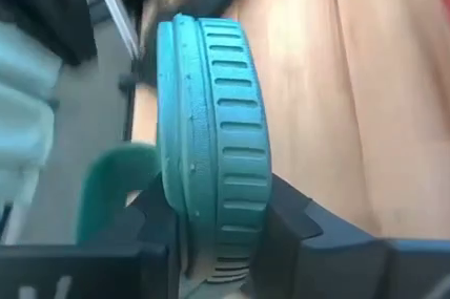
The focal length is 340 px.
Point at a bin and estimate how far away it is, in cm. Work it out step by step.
Pixel: (212, 235)
Edges: (159, 156), (268, 146)
Span in the image = √((268 − 159)² + (156 − 146)²) = 109 px
Real span ≈ 2.5 cm
Depth = focal length × real span ÷ span in the image = 340 × 2.5 ÷ 109 = 7.8 cm
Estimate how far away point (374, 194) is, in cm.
34.0
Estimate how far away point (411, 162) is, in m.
0.330
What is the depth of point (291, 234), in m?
0.065
